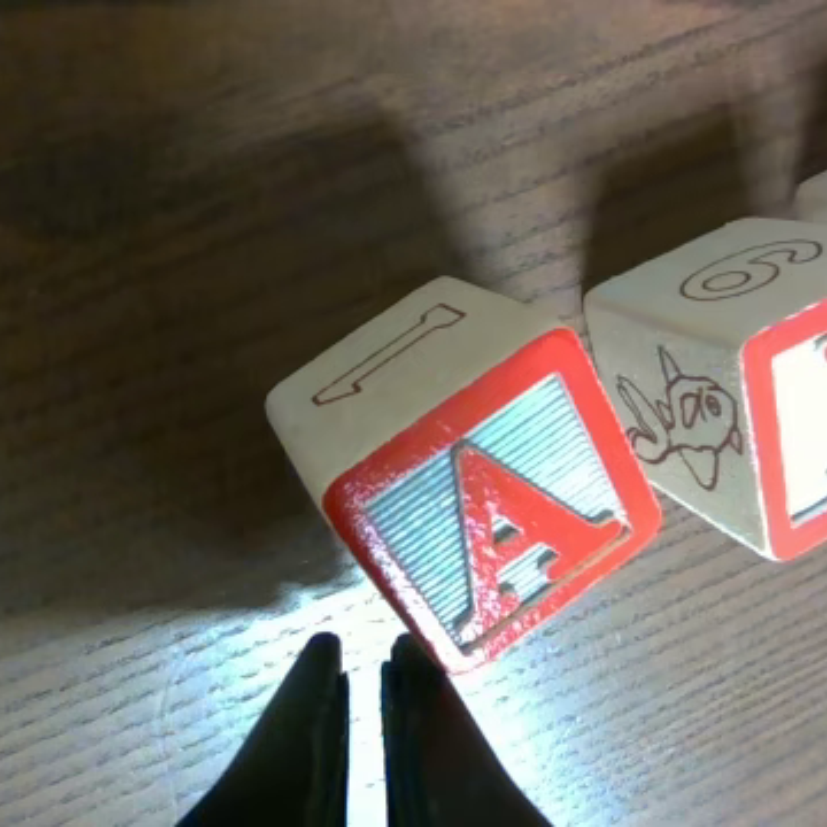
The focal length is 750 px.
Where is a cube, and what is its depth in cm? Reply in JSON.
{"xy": [442, 423], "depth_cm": 6.9}
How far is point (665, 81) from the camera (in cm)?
9.7
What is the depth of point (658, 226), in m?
0.10
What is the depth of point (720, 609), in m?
0.13
